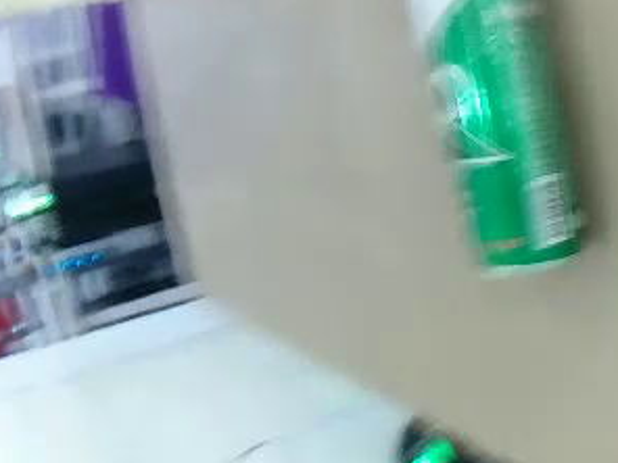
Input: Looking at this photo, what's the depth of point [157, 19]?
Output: Approx. 76.8 centimeters.
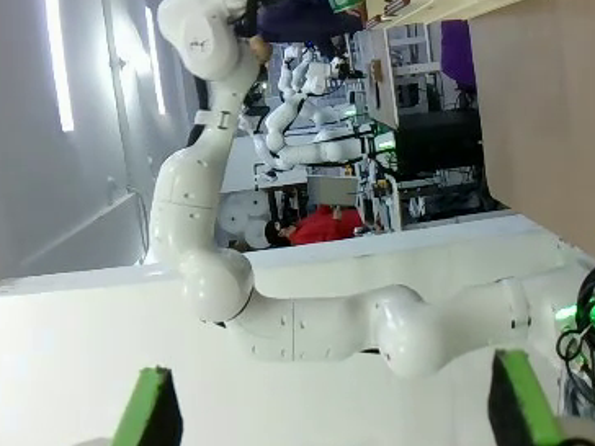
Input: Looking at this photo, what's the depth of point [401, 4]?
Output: Approx. 70.1 centimeters.
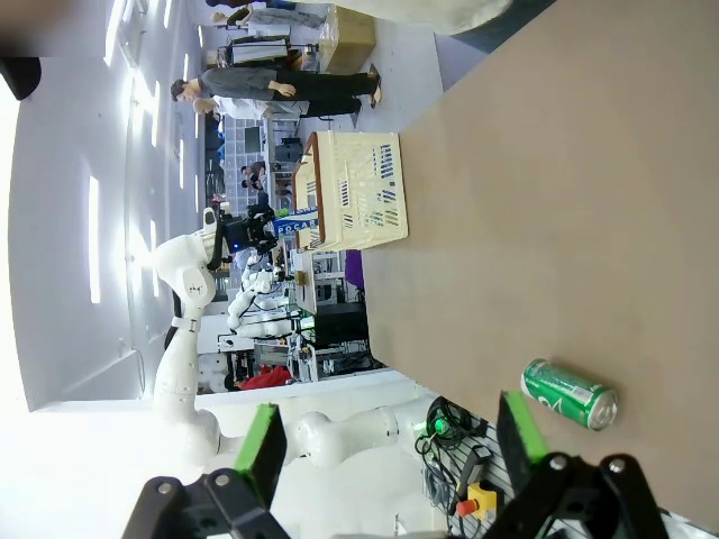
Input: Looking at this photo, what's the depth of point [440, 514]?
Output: Approx. 113.8 centimeters.
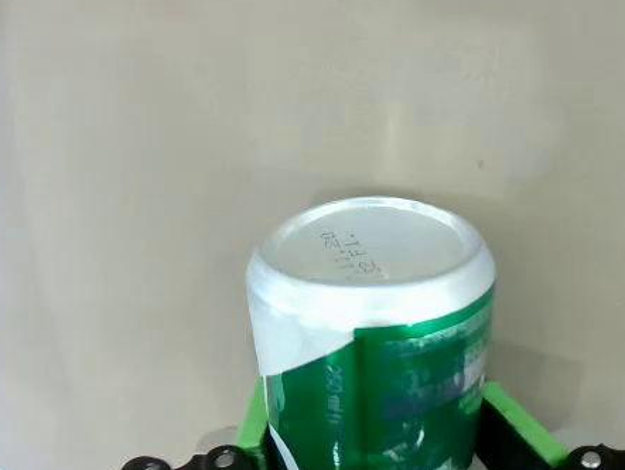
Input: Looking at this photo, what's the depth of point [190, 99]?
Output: Approx. 14.4 centimeters.
